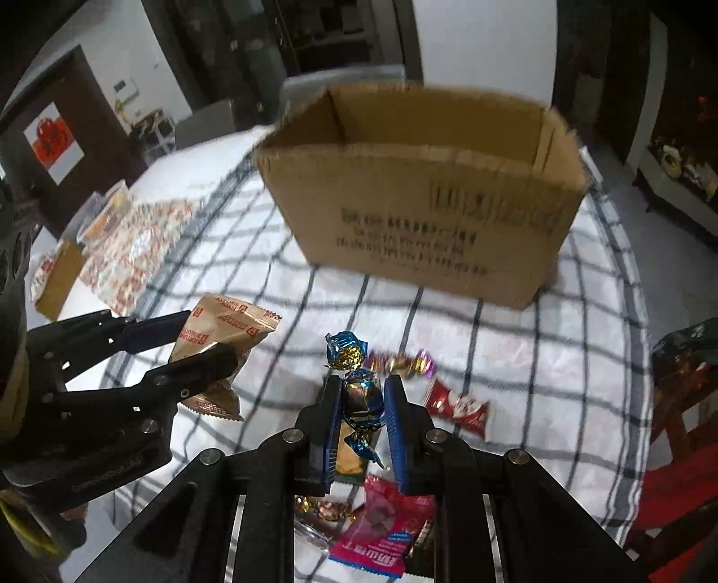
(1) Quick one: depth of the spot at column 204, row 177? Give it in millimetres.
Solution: Around 525 mm
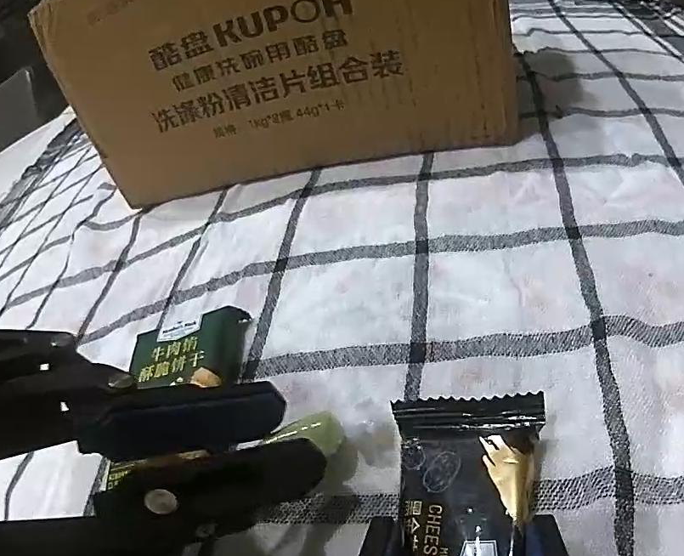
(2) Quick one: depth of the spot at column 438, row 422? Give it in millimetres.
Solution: Around 131 mm
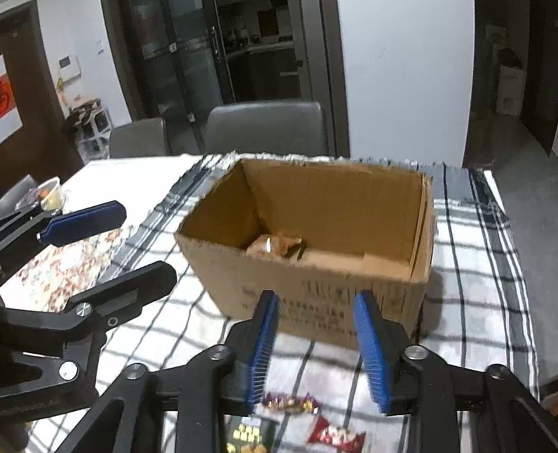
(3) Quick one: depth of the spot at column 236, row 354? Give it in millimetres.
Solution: Around 81 mm
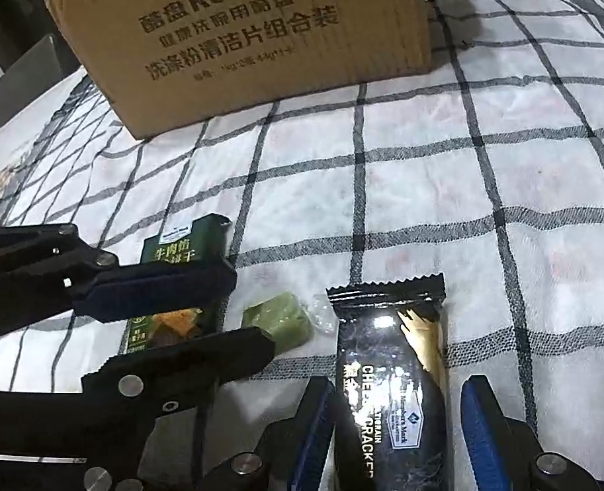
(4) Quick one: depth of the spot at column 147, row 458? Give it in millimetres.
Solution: Around 147 mm
